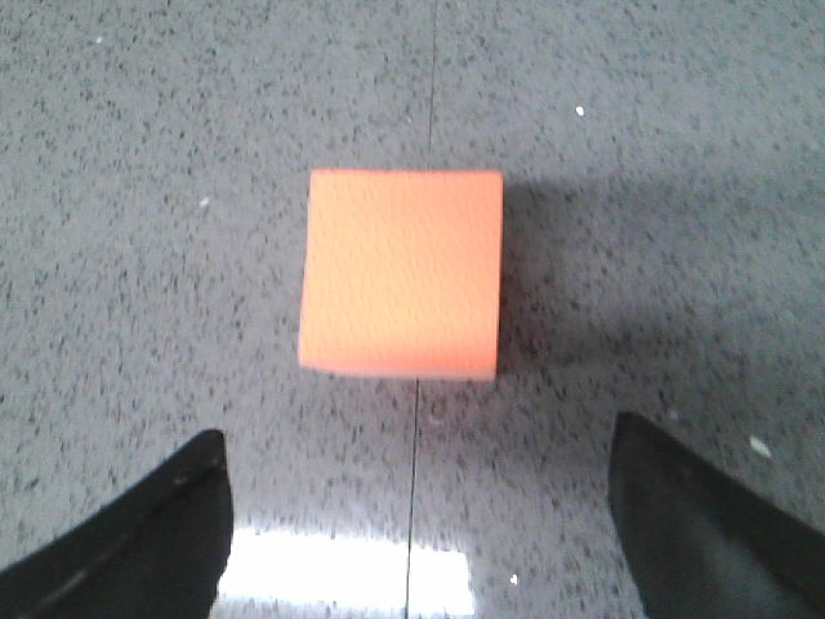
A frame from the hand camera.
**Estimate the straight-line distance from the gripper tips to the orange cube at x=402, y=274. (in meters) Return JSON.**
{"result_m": 0.086}

